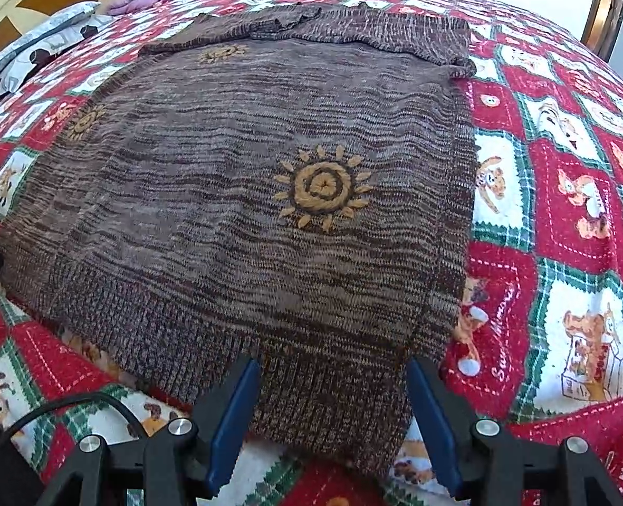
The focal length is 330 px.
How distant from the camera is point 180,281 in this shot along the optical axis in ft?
0.51

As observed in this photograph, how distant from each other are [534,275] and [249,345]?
0.478 feet

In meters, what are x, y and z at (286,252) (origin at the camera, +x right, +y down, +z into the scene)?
(-0.012, 0.000, 0.155)

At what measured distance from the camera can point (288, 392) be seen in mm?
129

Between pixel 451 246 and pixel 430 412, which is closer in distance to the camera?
pixel 430 412

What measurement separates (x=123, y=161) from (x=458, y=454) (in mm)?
258

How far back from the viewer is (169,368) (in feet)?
0.46

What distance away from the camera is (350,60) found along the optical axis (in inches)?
9.76

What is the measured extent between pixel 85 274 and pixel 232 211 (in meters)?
0.10

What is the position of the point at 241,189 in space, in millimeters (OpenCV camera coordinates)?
(-39, -36, 176)

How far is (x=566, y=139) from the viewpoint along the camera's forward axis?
186mm

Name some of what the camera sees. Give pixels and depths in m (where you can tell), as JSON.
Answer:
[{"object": "headboard", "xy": [38, 16]}, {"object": "sweater", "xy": [249, 190], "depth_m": 0.175}]

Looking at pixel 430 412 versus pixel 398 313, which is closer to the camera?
pixel 430 412

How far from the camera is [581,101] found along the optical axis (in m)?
0.24

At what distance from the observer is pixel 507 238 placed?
14.7cm

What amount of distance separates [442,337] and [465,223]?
6.1 cm

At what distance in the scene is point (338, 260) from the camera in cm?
14.9

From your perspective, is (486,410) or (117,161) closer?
(486,410)
